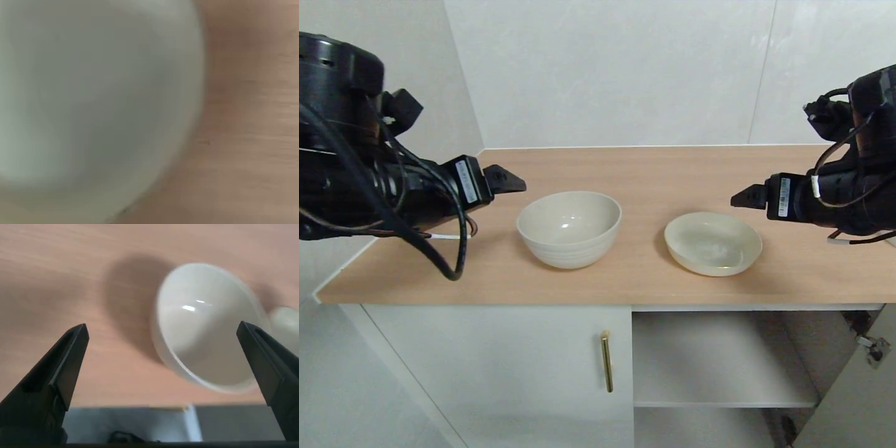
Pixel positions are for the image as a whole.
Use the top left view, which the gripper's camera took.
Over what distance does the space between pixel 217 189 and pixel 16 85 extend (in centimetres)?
10.8

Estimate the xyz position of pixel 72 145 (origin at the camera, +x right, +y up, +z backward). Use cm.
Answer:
(-3.6, -1.5, -22.7)

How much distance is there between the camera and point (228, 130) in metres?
0.221

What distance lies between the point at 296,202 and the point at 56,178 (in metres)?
0.105

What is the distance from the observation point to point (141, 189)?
0.213 metres

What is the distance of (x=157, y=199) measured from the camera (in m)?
0.216

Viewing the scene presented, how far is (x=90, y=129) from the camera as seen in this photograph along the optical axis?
22.8 centimetres

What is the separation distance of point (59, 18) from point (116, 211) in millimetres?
102

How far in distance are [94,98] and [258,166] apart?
8.1 centimetres

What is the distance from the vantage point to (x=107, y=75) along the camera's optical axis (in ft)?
0.768

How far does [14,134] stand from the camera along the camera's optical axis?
0.762 ft

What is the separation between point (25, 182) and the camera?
225mm

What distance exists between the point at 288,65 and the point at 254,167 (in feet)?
0.165

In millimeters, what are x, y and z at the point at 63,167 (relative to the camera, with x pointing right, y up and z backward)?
(-39, -25, -224)

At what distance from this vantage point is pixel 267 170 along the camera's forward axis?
214mm

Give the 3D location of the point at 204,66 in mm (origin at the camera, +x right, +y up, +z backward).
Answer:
(25, 21, -224)

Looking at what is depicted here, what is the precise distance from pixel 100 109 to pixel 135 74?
2.4 centimetres

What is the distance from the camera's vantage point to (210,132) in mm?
222
